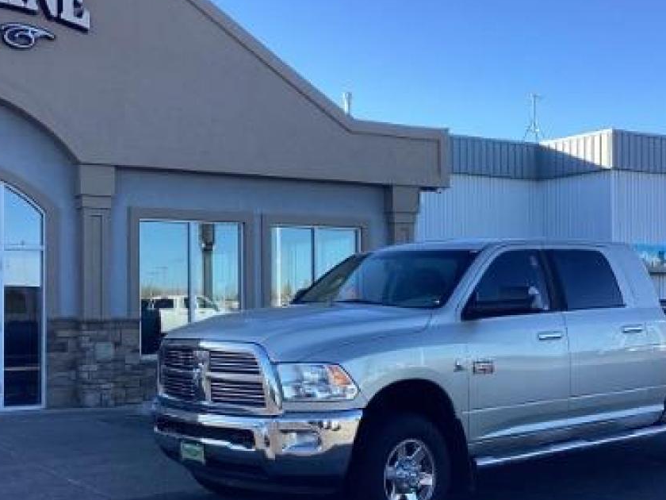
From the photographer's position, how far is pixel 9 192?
14.1 metres

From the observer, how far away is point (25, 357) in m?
14.0

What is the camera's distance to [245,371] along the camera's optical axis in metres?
7.06

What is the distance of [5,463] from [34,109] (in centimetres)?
563

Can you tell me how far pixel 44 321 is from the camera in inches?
557

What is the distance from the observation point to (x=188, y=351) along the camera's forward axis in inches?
298

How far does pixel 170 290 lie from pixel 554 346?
8112 millimetres

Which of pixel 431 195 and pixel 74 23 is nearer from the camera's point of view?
pixel 74 23

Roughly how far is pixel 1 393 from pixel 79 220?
2.57m

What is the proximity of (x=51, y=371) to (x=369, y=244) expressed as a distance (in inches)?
220

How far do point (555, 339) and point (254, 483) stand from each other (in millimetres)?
2771

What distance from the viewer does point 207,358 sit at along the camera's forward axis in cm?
737

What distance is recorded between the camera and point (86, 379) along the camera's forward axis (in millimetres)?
14238

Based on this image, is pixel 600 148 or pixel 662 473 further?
pixel 600 148

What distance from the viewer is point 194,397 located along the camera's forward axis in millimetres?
7473

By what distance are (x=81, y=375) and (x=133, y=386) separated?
31.6 inches

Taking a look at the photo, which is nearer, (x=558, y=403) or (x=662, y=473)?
(x=558, y=403)

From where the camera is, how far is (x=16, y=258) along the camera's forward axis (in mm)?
14015

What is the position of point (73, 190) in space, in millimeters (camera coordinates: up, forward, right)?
(820, 14449, -3602)

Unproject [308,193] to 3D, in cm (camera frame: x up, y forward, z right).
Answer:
(89, 1661, -39)

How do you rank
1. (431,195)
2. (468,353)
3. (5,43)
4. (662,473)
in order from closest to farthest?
(468,353)
(662,473)
(5,43)
(431,195)

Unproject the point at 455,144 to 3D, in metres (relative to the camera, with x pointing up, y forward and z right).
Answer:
(3.14, 31.83, 3.66)

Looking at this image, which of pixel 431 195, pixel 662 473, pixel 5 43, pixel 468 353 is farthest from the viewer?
pixel 431 195
